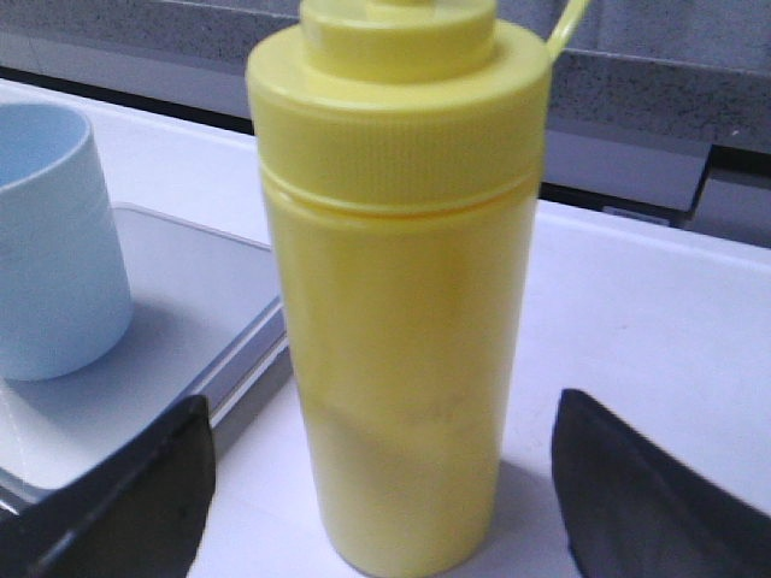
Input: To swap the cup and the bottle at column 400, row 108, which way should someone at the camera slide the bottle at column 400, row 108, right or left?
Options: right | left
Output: left
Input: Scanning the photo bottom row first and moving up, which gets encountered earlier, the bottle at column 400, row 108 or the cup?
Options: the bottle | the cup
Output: the cup
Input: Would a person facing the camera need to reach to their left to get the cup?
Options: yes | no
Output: no
